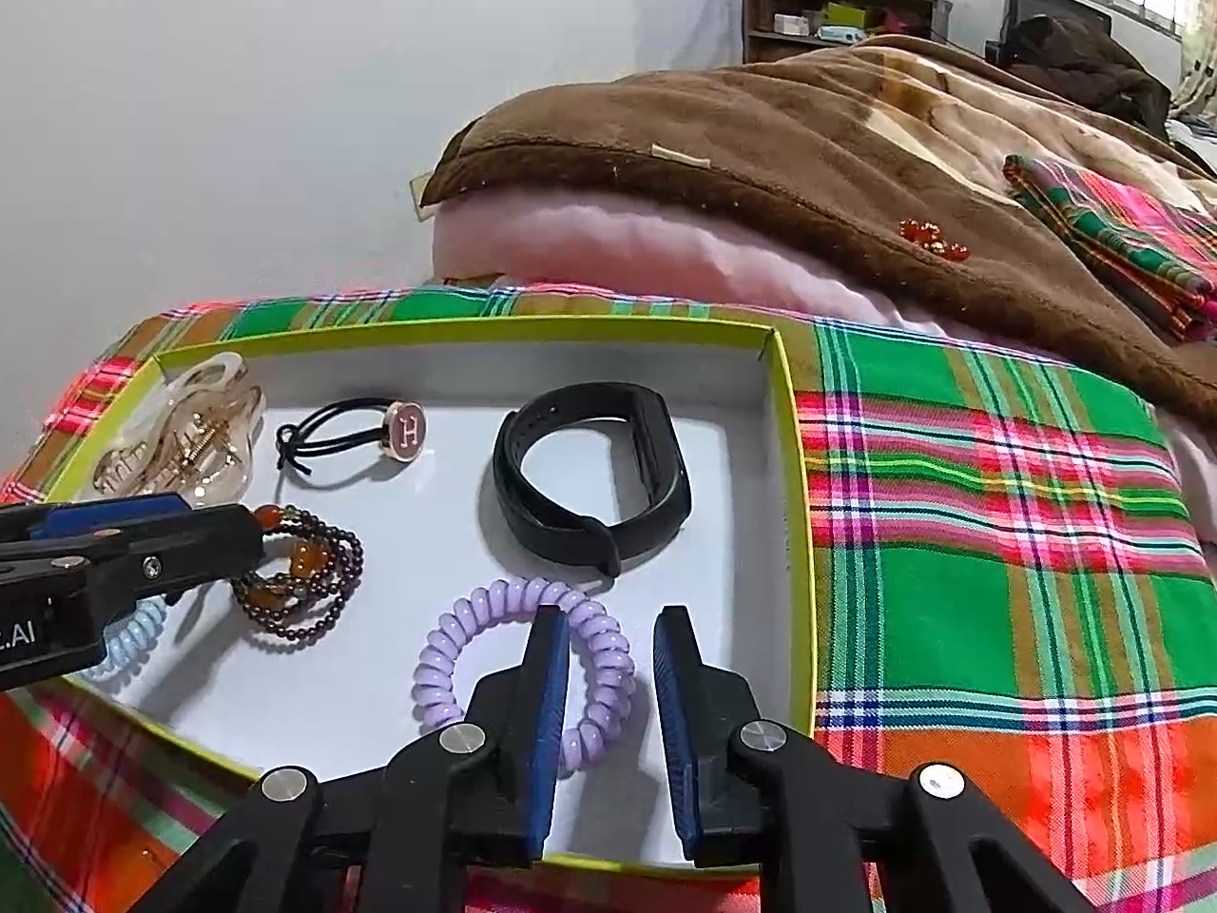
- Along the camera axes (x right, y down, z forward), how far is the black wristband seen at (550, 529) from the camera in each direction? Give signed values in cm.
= [-1.4, 1.3, 15.0]
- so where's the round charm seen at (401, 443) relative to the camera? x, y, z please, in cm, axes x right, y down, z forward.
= [-6.7, -1.1, 18.5]
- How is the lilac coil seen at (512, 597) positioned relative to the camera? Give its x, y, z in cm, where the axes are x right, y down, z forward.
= [-2.4, 3.1, 14.8]
